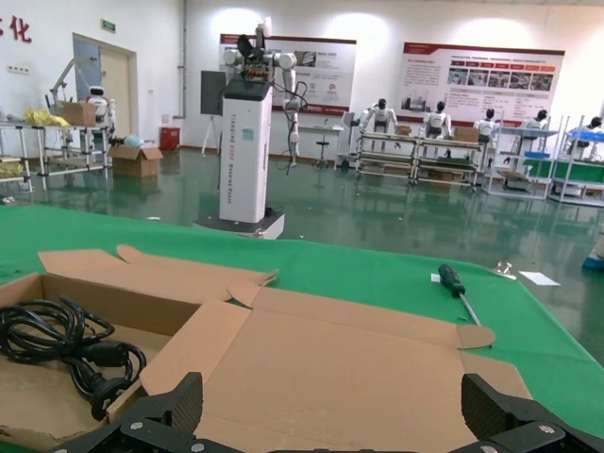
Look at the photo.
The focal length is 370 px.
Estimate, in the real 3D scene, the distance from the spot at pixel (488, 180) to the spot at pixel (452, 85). 5.6 ft
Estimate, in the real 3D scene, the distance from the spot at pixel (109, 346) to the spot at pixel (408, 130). 20.8 ft
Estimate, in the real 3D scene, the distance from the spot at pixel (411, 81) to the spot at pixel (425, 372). 21.8 ft
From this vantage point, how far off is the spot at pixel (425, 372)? 1.3 ft
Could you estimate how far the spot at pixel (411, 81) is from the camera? 20.5 ft
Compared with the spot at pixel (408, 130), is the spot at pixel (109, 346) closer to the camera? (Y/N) Y
